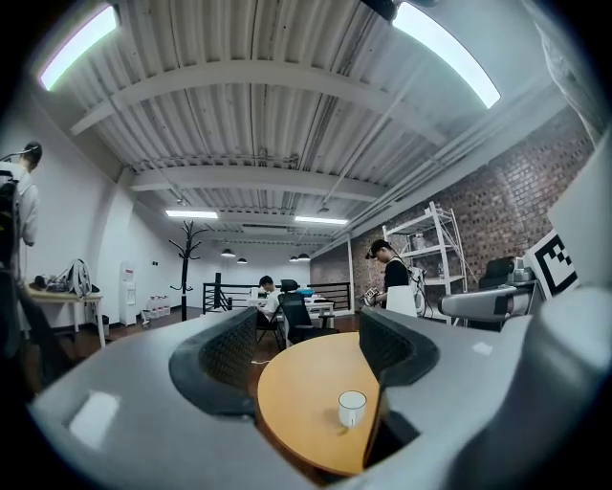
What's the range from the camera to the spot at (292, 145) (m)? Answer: About 1.859 m from the camera.
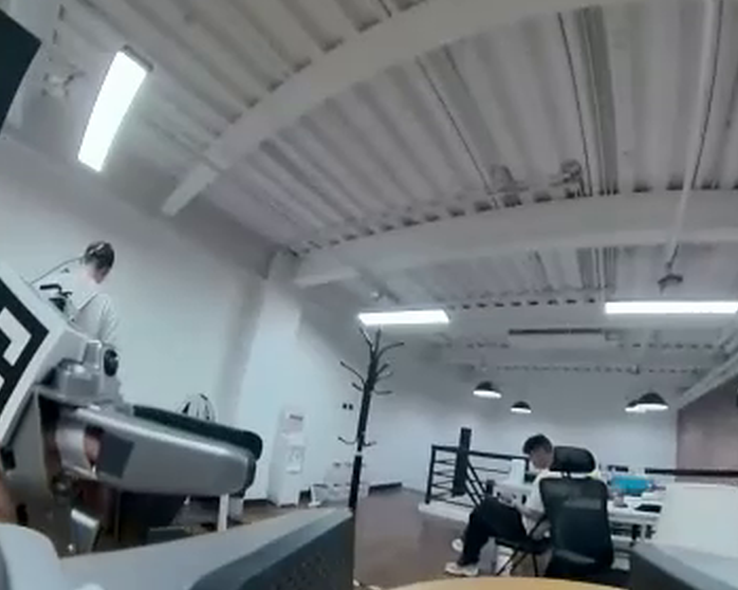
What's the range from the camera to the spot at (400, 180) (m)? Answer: About 2.570 m from the camera.
